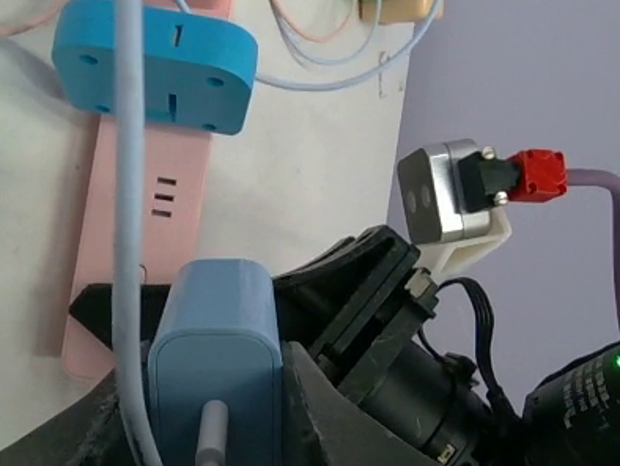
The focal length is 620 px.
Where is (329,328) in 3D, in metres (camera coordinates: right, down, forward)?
(0.007, 0.033, 0.215)

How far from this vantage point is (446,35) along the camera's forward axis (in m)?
0.750

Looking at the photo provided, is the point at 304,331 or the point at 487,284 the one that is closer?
the point at 304,331

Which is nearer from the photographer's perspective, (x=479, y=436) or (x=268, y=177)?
(x=479, y=436)

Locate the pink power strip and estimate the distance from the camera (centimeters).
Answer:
[155,186], 22.8 centimeters

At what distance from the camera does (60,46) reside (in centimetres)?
18.0

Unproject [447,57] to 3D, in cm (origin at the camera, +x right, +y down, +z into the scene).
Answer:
(16.1, -20.6, 74.5)

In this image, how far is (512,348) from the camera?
0.669m

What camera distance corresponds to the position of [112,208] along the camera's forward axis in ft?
0.775

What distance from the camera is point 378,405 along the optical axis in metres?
0.227

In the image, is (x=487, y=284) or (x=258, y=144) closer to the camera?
(x=258, y=144)

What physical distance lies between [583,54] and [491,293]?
0.277 meters

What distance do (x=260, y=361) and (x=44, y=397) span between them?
15.6cm

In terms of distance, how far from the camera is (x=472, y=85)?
72.9cm

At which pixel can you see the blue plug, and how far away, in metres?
(216,328), 0.118 metres

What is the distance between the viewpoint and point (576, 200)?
672mm

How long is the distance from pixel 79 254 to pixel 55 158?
1.50 inches

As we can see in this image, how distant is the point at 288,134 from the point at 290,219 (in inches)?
2.36

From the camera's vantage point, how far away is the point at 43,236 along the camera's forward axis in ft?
0.745
